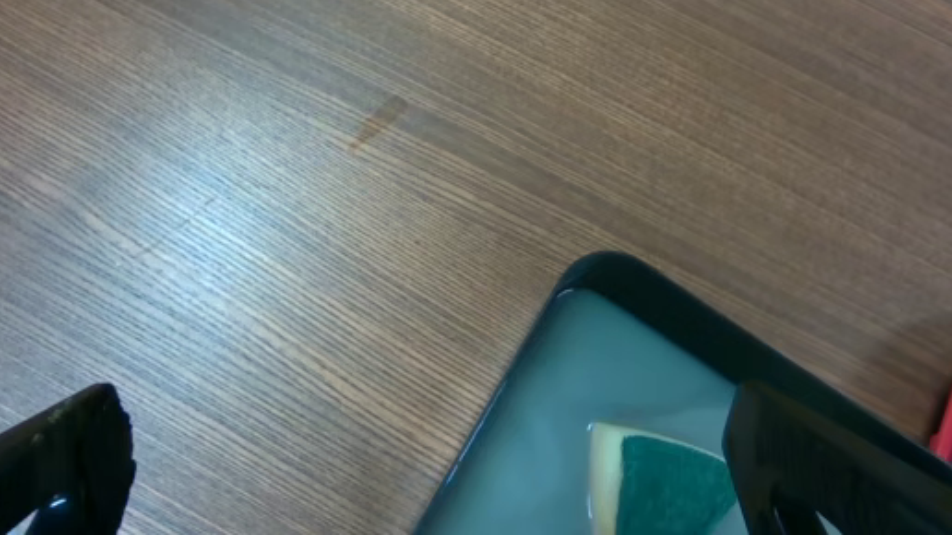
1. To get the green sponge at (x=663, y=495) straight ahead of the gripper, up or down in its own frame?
It's down in the gripper's frame.
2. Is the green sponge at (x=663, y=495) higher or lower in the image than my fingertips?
In the image, the green sponge at (x=663, y=495) appears lower than the fingertips.
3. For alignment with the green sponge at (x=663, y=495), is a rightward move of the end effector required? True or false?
True
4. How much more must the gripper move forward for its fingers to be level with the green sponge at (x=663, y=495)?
Something like 8.3 centimetres.
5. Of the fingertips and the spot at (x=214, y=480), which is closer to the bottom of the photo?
The spot at (x=214, y=480) is nearer the bottom of the photo than the fingertips.
